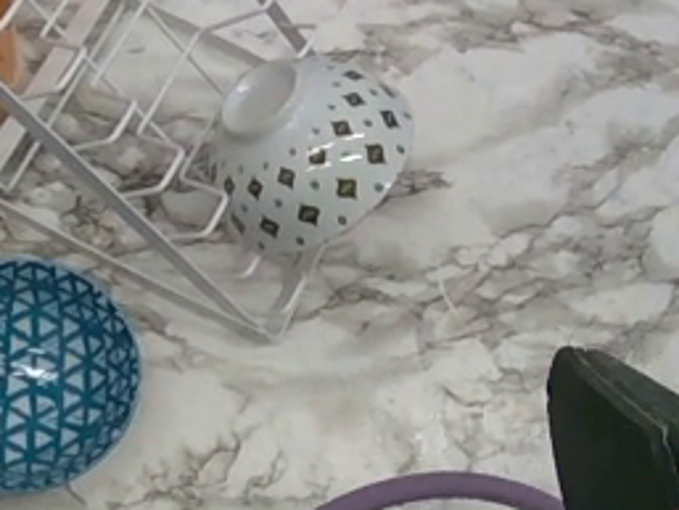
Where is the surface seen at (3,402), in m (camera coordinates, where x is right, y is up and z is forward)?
(-0.176, -0.077, 0.535)

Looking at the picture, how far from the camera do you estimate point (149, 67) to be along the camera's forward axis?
0.638 metres

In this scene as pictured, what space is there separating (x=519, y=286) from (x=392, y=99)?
18.4cm

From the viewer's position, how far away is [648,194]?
71.0cm

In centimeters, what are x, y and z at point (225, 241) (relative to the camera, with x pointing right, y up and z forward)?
(-6.8, 0.8, 61.5)

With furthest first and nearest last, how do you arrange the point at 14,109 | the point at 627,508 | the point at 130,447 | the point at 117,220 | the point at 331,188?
the point at 117,220, the point at 130,447, the point at 331,188, the point at 14,109, the point at 627,508

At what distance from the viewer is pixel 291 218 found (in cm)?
51.1

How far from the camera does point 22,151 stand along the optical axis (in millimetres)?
595

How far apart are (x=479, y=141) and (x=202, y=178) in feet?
0.618

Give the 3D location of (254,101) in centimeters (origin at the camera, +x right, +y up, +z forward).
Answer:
(-4.3, 7.7, 52.2)

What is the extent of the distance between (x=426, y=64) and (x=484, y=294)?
6.36 inches

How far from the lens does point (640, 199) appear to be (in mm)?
707

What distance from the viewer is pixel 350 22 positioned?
689 millimetres

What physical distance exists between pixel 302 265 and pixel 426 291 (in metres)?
0.080

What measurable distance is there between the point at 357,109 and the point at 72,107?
0.657 ft

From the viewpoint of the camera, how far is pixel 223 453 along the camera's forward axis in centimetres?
57.4

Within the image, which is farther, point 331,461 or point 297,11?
point 297,11

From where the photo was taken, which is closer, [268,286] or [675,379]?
[268,286]

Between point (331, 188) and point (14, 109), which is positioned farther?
point (331, 188)

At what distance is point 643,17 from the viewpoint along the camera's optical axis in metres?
0.761

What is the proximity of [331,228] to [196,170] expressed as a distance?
0.466 ft

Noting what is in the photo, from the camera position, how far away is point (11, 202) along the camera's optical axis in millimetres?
585

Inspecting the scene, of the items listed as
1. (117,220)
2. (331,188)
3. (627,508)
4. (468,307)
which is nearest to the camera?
(627,508)
